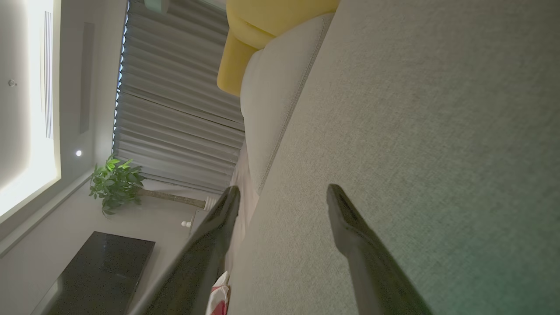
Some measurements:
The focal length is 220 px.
[request] Quick one: depth of point [89, 90] in meters? Just the number.
[reply] 2.907
[request] What's the distance from my viewpoint to the red garment at [218, 297] in meters? Just the number.
[reply] 0.476
[request] Let me know the depth of point [506, 80]. (in meters) Just the number.
[reply] 0.101
